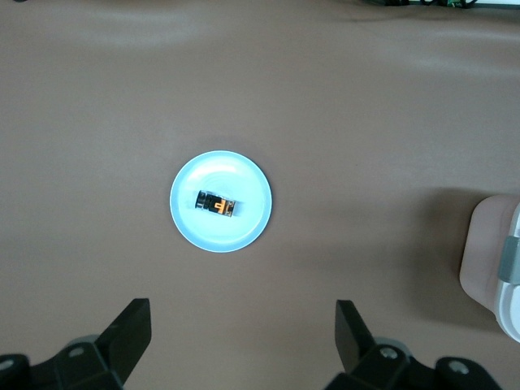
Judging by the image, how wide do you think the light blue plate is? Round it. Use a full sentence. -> The true width of the light blue plate is 19 cm.
